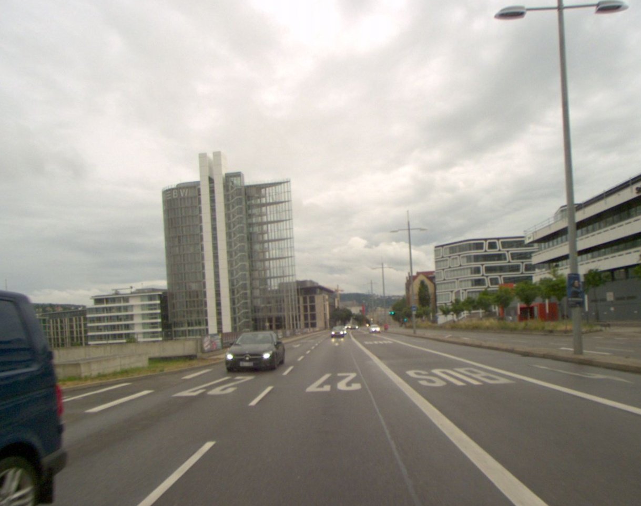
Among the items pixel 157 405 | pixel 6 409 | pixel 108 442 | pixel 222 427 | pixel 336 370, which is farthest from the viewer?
pixel 336 370

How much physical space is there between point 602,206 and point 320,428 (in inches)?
2892

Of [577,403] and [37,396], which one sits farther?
[577,403]

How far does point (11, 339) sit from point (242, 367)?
1285cm

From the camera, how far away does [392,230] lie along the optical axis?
187 ft

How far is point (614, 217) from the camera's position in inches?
2687

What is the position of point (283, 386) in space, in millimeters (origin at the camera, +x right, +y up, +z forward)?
(-1003, -3758, 12941)

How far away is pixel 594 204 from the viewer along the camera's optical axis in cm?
7031

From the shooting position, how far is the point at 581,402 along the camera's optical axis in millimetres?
8720

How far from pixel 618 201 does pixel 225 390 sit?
67.7 metres

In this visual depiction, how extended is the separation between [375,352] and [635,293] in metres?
57.1

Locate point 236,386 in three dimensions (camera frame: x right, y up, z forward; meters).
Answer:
(-2.37, -3.84, 13.28)

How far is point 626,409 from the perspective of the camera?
7.87 m

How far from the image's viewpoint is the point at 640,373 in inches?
454

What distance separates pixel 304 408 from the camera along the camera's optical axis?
9384mm

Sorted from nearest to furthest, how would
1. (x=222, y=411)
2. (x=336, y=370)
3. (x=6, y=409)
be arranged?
(x=6, y=409) → (x=222, y=411) → (x=336, y=370)

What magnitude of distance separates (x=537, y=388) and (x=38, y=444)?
33.5ft

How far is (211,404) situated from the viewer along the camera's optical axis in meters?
10.3

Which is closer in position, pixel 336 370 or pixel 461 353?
pixel 336 370

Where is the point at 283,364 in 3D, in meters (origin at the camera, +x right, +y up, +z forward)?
(-1.52, -4.72, 19.40)

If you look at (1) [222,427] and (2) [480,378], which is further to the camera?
(2) [480,378]

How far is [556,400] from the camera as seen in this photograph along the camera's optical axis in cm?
888

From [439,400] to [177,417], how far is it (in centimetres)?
528
